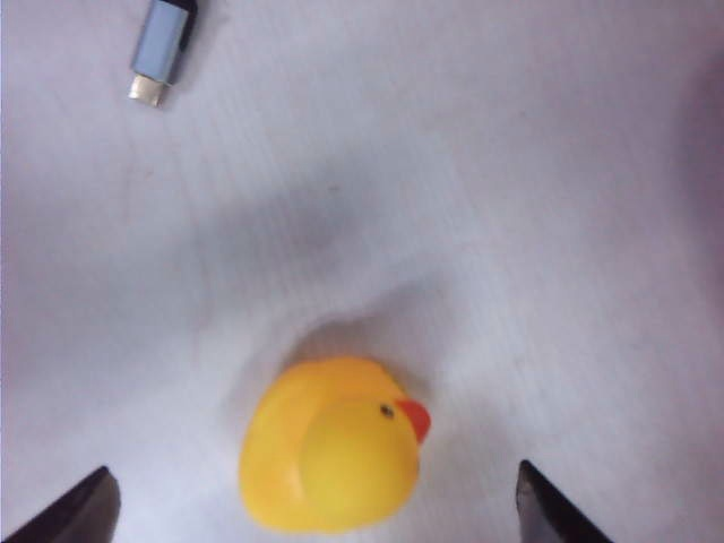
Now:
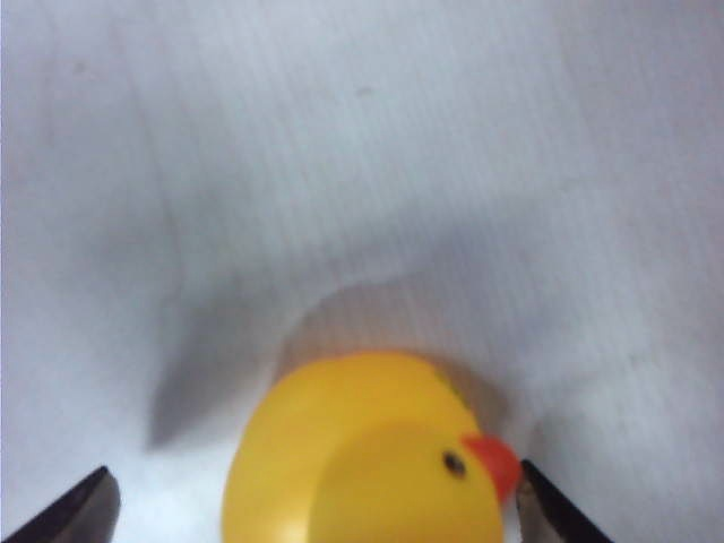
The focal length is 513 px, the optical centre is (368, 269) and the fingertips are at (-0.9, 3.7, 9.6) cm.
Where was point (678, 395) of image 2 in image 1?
[549, 386]
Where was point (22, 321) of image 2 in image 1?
[88, 339]
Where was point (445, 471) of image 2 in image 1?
[381, 414]
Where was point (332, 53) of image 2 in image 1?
[312, 165]
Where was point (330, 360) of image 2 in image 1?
[313, 362]
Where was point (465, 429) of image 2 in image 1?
[397, 396]
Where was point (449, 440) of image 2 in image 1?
[385, 400]
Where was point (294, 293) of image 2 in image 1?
[288, 322]
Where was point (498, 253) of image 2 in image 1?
[423, 292]
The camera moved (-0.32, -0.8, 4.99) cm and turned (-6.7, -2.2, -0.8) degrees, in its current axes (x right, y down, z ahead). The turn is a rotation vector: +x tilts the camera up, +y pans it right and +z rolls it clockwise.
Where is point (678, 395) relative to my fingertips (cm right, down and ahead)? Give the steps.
Same point in image 1: (549, 386)
Lens distortion: small
With the camera's turn undone = (549, 386) rotated by (6.7, 2.2, 0.8) degrees = (566, 328)
Parallax in x = 566 - 678 = -112 px
Pixels from centre = 566 - 368 = 198 px
Depth = (focal length * move right - pixels from centre * move ahead) / parallax = (513 * (-0.32) - 198 * 4.99) / (-112) = (-164.16 - 988.02) / (-112) = -1152.18 / (-112) = 10.3 cm
Right of the camera = (x - centre x) * depth / focal length = (678 - 368) * 10.3 / 513 = 6.2 cm
Down from the camera = (y - centre y) * depth / focal length = (395 - 269) * 10.3 / 513 = 2.5 cm
Offset = (right, down, depth) - fingertips = (6.2, 2.5, 10.3) - (-0.9, 3.7, 9.6) = (7.1, -1.2, 0.7) cm
Would closing now pinch that exact spot? no
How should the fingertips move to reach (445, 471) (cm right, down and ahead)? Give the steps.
Same point in image 1: (381, 414)
Lens distortion: small
With the camera's turn undone = (381, 414) rotated by (6.7, 2.2, 0.8) degrees = (399, 351)
Parallax in y = 351 - 471 = -120 px
Pixels from centre = 351 - 269 = 82 px
Depth = (focal length * move down - pixels from centre * move ahead) / parallax = (513 * (-0.8) - 82 * 4.99) / (-120) = (-410.4 - 409.18) / (-120) = -819.58 / (-120) = 6.8 cm
Right of the camera = (x - centre x) * depth / focal length = (445 - 368) * 6.8 / 513 = 1.0 cm
Down from the camera = (y - centre y) * depth / focal length = (471 - 269) * 6.8 / 513 = 2.7 cm
Offset = (right, down, depth) - fingertips = (1.0, 2.7, 6.8) - (-0.9, 3.7, 9.6) = (1.9, -1.0, -2.8) cm
Would closing now pinch that exact spot? no
